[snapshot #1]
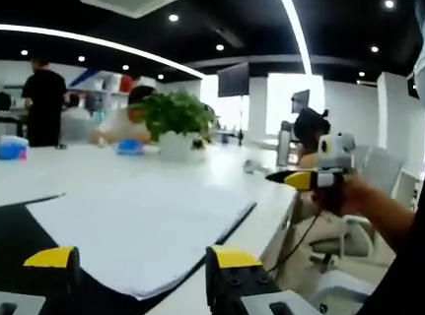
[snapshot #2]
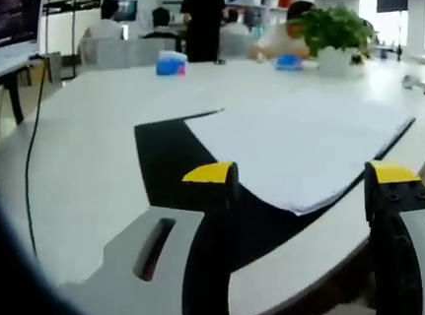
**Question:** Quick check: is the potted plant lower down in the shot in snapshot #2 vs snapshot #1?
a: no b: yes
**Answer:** a

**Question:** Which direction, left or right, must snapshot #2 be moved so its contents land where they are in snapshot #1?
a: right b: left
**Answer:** b

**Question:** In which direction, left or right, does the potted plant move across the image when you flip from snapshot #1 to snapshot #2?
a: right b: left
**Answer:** a

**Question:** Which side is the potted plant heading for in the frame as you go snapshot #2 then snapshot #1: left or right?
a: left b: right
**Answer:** a

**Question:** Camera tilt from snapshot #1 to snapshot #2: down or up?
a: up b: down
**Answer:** b

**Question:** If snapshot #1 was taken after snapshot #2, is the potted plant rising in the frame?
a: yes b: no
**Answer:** b

